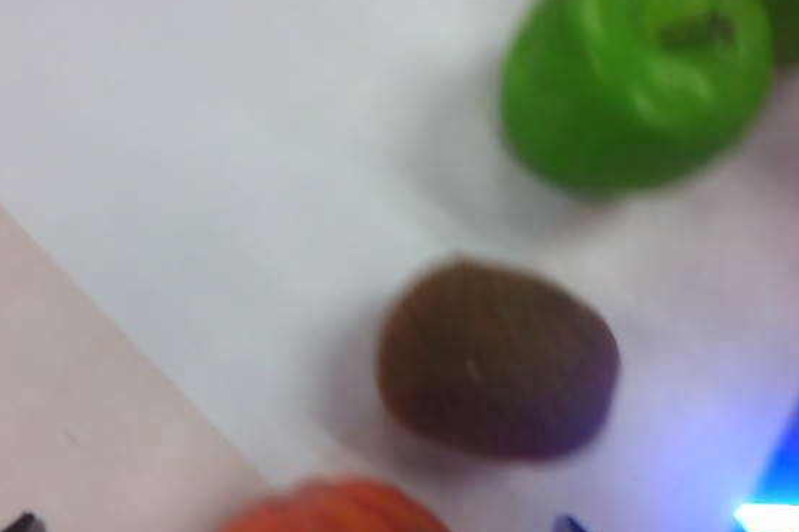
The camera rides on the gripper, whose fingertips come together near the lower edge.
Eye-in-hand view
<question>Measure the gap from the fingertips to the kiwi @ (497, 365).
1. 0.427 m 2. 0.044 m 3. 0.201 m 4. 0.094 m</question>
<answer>4.</answer>
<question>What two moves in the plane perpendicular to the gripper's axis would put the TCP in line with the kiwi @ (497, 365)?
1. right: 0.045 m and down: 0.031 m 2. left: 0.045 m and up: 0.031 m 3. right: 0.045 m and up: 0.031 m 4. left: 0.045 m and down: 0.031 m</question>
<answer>1.</answer>
